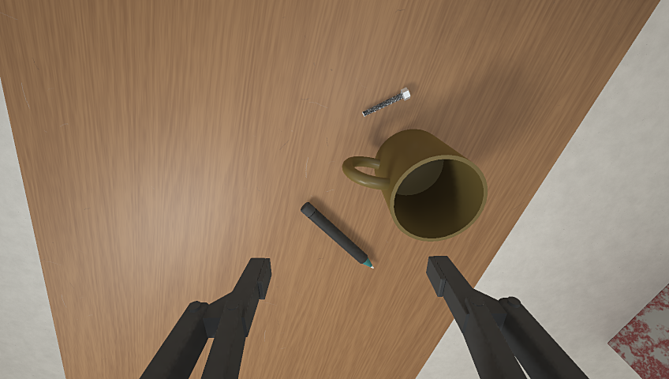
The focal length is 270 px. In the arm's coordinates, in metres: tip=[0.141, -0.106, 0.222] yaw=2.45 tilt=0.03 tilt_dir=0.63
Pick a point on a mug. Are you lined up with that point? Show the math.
Mug: at (427, 189)
Spot straight below the gripper: (340, 165)
Offset right in the picture ≈ 0.094 m
Offset up in the picture ≈ -0.026 m
Picture right, in the arm's axes = (cos(yaw), sin(yaw)) = (cos(2.45), sin(2.45)) = (-0.770, 0.638)
Picture up, in the arm's axes = (-sin(yaw), cos(yaw)) = (-0.638, -0.770)
Move = offset right × picture right + offset up × picture up = 0.094 × (-0.770, 0.638) + (-0.026) × (-0.638, -0.770) = (-0.056, 0.080) m
Target = tip + move = (0.141, -0.106) + (-0.056, 0.080) = (0.085, -0.026) m
Length of the move = √((-0.056)² + 0.080²) = 0.098 m
Lined up (within 0.02 m)? 0.098 ≥ 0.02, so no
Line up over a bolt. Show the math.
Bolt: at (394, 99)
Spot straight below the gripper: (340, 165)
Offset right in the picture ≈ 0.050 m
Offset up in the picture ≈ 0.067 m
Picture right, in the arm's axes = (cos(yaw), sin(yaw)) = (cos(2.45), sin(2.45)) = (-0.770, 0.638)
Picture up, in the arm's axes = (-sin(yaw), cos(yaw)) = (-0.638, -0.770)
Move = offset right × picture right + offset up × picture up = 0.050 × (-0.770, 0.638) + 0.067 × (-0.638, -0.770) = (-0.081, -0.020) m
Target = tip + move = (0.141, -0.106) + (-0.081, -0.020) = (0.060, -0.126) m
Length of the move = √((-0.081)² + (-0.020)²) = 0.083 m
Already lined up (within 0.02 m)? 0.083 ≥ 0.02, so no
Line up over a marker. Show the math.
Marker: at (335, 234)
Spot straight below the gripper: (340, 165)
Offset right in the picture ≈ -0.004 m
Offset up in the picture ≈ -0.076 m
Picture right, in the arm's axes = (cos(yaw), sin(yaw)) = (cos(2.45), sin(2.45)) = (-0.770, 0.638)
Picture up, in the arm's axes = (-sin(yaw), cos(yaw)) = (-0.638, -0.770)
Move = offset right × picture right + offset up × picture up = -0.004 × (-0.770, 0.638) + (-0.076) × (-0.638, -0.770) = (0.052, 0.056) m
Target = tip + move = (0.141, -0.106) + (0.052, 0.056) = (0.193, -0.050) m
Length of the move = √(0.052² + 0.056²) = 0.076 m
Already lined up (within 0.02 m)? 0.076 ≥ 0.02, so no
